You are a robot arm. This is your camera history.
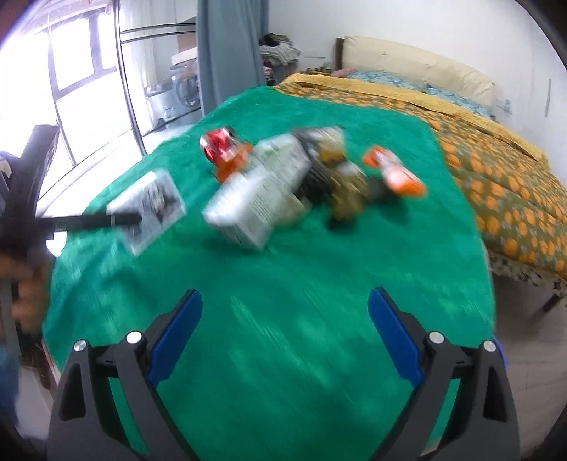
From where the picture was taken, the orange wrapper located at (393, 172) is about 8.9 inches away.
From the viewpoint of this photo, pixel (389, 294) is 6.4 inches away.
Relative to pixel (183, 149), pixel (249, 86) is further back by 46.9 inches.
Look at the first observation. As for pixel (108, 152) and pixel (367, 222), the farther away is pixel (108, 152).
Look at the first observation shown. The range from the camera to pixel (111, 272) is 7.1 inches.
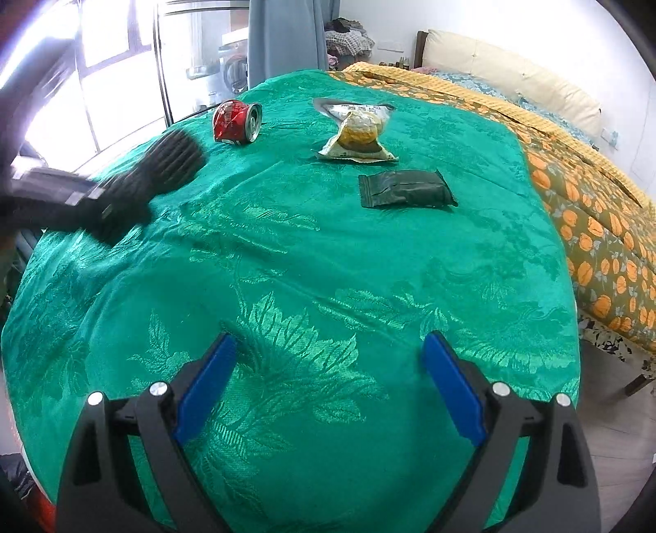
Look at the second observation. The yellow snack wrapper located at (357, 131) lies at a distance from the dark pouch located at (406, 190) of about 3.4 inches.
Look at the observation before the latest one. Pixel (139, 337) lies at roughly 2.5 inches from the camera.
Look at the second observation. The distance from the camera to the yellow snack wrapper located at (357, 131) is 8.7 inches.
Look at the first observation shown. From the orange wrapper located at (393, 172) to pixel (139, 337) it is 10.6 inches.
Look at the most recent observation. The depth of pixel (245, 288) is 5.2 inches.
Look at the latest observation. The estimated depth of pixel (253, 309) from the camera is 4.9 inches.
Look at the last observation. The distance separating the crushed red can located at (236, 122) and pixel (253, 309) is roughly 9.4 inches.
